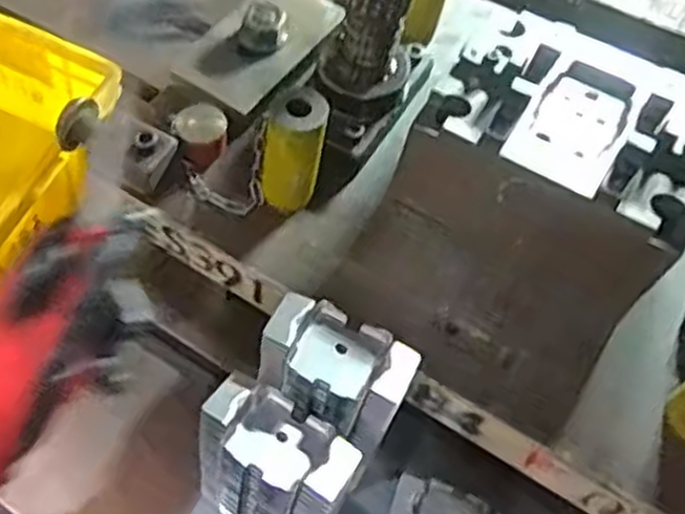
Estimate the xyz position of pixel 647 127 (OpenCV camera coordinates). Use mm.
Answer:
(195, -86, 555)

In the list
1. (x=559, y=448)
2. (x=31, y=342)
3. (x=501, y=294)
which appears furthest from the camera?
(x=501, y=294)

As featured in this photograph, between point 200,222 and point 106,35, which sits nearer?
point 200,222

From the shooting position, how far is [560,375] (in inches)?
22.28

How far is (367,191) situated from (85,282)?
29.8 centimetres

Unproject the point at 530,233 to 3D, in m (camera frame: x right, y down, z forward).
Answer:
(0.130, -0.018, 0.593)

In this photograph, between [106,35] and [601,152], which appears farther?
[106,35]

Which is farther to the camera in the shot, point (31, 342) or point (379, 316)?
point (379, 316)

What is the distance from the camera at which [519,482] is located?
0.63 metres

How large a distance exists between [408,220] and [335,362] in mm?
149

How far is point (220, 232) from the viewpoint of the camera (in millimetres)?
584

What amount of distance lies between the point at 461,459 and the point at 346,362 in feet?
0.61

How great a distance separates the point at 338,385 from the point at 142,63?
18.88 inches

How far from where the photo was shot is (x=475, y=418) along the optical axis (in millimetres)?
555

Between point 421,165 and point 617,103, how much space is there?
0.14 meters

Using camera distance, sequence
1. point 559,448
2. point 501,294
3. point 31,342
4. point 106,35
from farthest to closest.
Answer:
point 106,35 > point 501,294 > point 559,448 > point 31,342

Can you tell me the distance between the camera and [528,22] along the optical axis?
59.8cm

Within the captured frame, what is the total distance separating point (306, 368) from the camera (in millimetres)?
492

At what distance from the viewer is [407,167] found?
0.60m

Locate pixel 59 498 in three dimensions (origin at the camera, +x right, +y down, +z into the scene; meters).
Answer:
(-0.222, 0.191, 0.598)

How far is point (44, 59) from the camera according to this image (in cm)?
66.7

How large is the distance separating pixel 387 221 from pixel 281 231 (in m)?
0.08

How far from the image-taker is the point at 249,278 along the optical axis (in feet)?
1.90
